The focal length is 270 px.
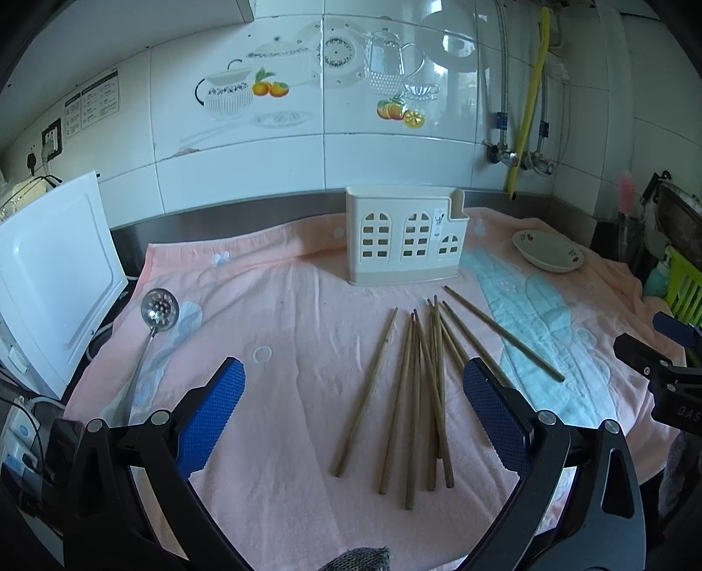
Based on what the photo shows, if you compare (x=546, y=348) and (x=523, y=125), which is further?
(x=523, y=125)

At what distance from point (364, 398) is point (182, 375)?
21.3cm

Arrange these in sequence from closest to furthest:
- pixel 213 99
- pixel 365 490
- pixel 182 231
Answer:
pixel 365 490 < pixel 213 99 < pixel 182 231

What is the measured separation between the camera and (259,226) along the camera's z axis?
0.473 meters

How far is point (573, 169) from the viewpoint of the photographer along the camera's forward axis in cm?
51.1

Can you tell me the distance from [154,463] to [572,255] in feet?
2.378

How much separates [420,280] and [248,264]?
0.976 ft

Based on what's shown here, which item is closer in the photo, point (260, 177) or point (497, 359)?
point (497, 359)

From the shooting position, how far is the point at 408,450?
0.205 meters

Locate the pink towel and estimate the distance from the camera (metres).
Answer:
(284,307), 0.374 metres

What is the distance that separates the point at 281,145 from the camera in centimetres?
42.8

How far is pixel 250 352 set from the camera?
30.0cm

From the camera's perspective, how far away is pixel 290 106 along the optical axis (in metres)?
0.390

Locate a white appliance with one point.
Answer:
[48,271]

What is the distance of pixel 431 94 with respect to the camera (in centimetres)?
42.3

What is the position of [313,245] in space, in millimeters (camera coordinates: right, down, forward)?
(-74, -70, 488)

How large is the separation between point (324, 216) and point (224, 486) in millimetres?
443

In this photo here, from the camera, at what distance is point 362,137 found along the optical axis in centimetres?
45.1

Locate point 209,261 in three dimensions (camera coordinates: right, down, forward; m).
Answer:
(-0.272, -0.043, 0.459)
